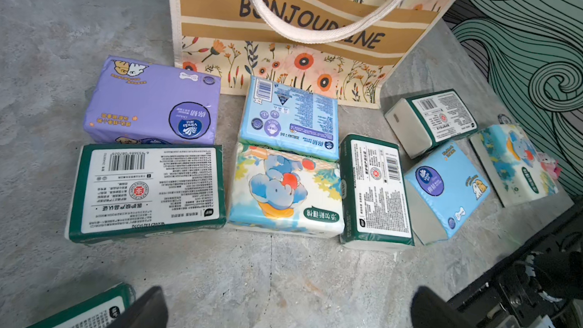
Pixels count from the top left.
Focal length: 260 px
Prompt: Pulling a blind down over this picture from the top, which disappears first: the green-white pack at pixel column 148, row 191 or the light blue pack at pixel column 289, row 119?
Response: The light blue pack.

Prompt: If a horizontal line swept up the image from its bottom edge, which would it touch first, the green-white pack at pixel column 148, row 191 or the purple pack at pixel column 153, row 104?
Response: The green-white pack.

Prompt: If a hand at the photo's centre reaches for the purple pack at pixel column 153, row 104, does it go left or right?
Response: Left.

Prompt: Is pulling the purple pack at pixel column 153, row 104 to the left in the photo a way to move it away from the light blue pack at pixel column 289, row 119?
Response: Yes.

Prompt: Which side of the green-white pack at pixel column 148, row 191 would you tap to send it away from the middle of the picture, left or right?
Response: Right.

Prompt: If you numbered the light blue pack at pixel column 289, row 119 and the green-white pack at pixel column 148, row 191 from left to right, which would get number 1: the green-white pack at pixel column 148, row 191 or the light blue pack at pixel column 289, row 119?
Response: The green-white pack.

